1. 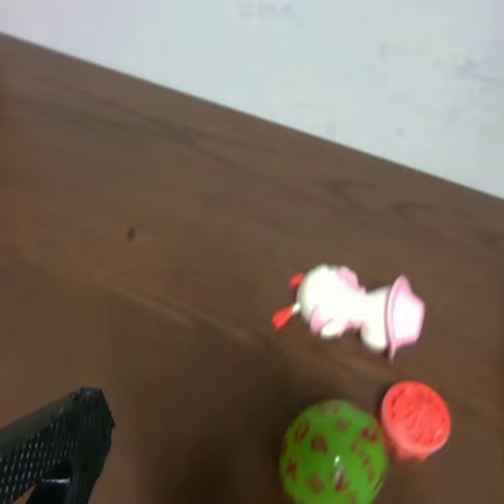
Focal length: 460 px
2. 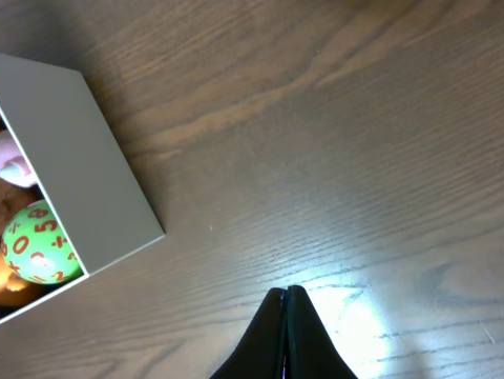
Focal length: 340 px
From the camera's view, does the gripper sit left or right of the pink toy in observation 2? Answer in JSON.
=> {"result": "right"}
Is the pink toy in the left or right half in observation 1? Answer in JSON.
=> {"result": "right"}
